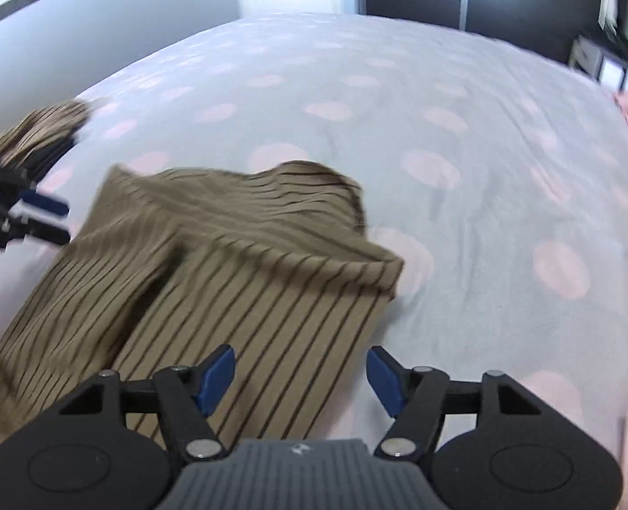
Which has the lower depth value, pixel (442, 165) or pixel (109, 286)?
Pixel (109, 286)

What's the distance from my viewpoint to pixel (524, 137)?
16.7 in

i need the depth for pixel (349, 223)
10.6 in

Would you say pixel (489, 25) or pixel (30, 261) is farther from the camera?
Pixel (489, 25)

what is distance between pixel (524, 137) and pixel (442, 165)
8.0 in

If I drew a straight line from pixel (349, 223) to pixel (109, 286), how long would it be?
7.8 in

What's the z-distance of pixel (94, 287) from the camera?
8.6 in

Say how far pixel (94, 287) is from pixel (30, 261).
7.7 in

